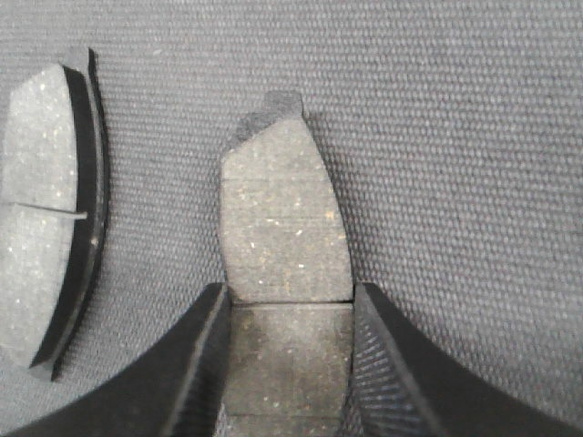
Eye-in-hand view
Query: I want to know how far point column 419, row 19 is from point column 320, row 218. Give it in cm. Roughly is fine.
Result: Close to 7 centimeters.
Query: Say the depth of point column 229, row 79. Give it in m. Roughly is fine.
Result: 0.16 meters or so.
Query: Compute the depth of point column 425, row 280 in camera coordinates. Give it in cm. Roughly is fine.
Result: The camera is 14 centimeters from point column 425, row 280.
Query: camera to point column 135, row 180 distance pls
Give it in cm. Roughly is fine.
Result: About 16 centimeters.
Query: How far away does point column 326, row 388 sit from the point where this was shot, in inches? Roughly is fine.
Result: Maybe 5 inches.
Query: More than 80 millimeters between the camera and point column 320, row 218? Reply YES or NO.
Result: YES
